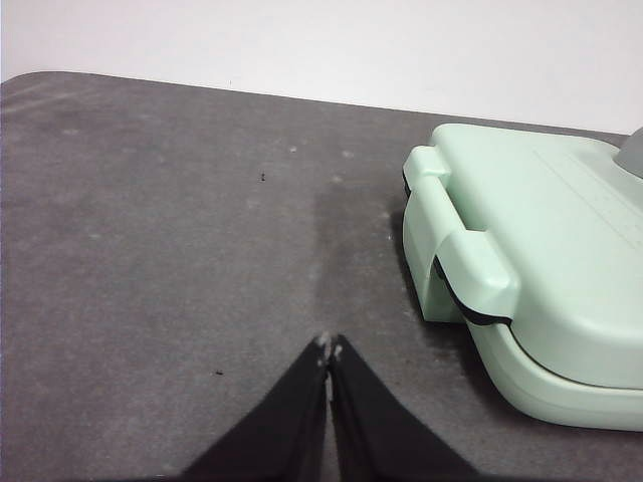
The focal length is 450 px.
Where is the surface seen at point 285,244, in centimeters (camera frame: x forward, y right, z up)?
(35.9, -3.4, -0.2)

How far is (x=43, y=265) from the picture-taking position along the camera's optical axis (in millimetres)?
303

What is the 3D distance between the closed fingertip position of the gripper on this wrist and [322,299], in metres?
0.186

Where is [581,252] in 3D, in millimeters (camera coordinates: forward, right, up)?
(233, 128, -6)

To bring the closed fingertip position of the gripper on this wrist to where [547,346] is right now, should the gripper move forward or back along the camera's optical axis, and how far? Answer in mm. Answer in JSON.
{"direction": "forward", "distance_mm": 78}

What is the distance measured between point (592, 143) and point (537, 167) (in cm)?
10.1

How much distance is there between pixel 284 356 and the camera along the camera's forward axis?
0.264 meters

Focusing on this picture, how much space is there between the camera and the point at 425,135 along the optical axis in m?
0.615

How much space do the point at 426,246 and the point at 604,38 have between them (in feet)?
1.931

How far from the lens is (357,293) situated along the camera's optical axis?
0.320 meters

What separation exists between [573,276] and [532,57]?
571 millimetres

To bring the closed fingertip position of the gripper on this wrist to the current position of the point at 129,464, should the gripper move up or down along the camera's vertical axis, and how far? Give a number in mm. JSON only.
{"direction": "down", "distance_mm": 69}

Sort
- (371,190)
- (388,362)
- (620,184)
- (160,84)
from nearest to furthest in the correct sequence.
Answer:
(388,362) → (620,184) → (371,190) → (160,84)

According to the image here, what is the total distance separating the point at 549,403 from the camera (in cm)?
21.0

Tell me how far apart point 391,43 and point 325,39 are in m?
0.095

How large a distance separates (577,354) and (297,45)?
0.574 m

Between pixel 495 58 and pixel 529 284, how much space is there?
561mm

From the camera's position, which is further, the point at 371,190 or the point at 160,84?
the point at 160,84

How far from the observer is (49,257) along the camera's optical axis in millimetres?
311

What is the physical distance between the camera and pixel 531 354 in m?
0.209

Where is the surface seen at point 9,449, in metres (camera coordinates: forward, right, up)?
(0.200, -0.141, -0.092)

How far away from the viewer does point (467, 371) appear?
27.2cm

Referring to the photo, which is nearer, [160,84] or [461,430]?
[461,430]

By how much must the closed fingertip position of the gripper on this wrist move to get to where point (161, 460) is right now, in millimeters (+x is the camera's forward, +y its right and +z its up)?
(83, -76, -69)

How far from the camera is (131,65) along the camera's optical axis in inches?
25.44

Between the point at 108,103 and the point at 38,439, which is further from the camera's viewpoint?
the point at 108,103

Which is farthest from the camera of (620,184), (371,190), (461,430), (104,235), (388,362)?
(371,190)
